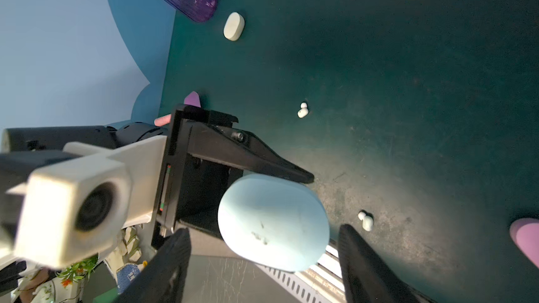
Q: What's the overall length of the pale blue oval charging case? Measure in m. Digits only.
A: 0.060
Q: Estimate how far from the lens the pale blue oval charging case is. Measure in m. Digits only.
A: 0.108
